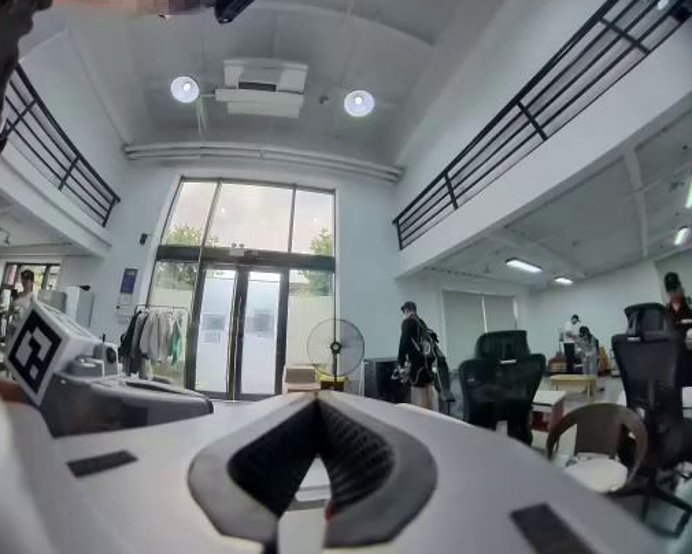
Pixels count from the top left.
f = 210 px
Does the camera see the point at column 417, row 251 at a greater distance than the point at column 352, row 135? True or false?
false

How long would a straight line from the point at column 229, row 259 to the point at column 181, row 146 be in metres? A rough figure will do. Reply in plain English.
Measured in 3D, the distance from the point at column 229, row 259 to the point at column 181, row 146 is 2.7 m.

Can you tell if the point at column 263, row 348 is closer to the camera than the point at column 281, row 195? True or false?
true

Tell me how far into the scene the point at column 229, row 259 sits, measured from the camera. Answer in metres. A rough figure will do. Reply in plain English.
By my estimate, the point at column 229, row 259 is 3.5 m from the camera.

please estimate depth for the point at column 489, row 250
Answer in metres. A rough figure will do. Reply in plain English.
The photo places the point at column 489, row 250 at a depth of 3.5 m.

From this vantage point, how far off is the point at column 181, row 146 in metres? A rough figure will do. Reply in plain English.
By my estimate, the point at column 181, row 146 is 3.0 m from the camera.

